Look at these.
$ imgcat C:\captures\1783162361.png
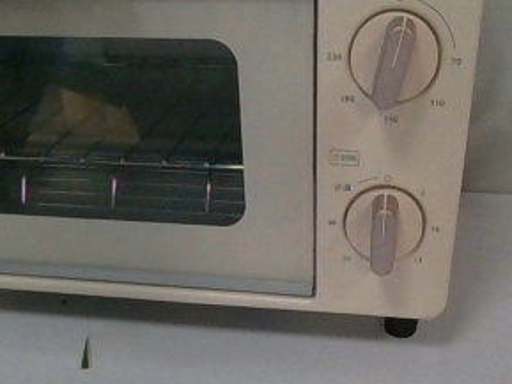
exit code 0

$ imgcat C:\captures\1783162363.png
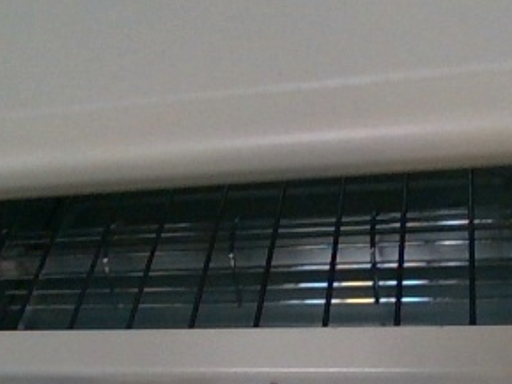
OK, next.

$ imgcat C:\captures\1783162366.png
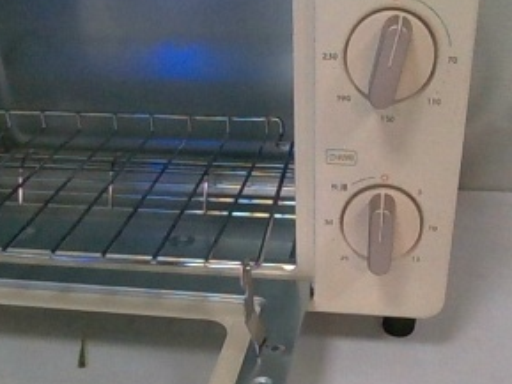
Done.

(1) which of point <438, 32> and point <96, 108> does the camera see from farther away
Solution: I think point <96, 108>.
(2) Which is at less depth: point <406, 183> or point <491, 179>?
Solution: Point <406, 183> is nearer the lens.
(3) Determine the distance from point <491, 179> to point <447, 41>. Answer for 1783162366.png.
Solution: Roughly 0.280 metres in a straight line.
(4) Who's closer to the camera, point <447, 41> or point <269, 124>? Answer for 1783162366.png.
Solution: The closer one is point <447, 41>.
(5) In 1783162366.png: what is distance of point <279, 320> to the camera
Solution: Its depth is about 0.312 metres.
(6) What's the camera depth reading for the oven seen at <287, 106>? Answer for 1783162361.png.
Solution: I'd estimate 0.306 metres.
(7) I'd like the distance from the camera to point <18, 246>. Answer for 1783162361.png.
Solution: About 0.368 metres from the camera.
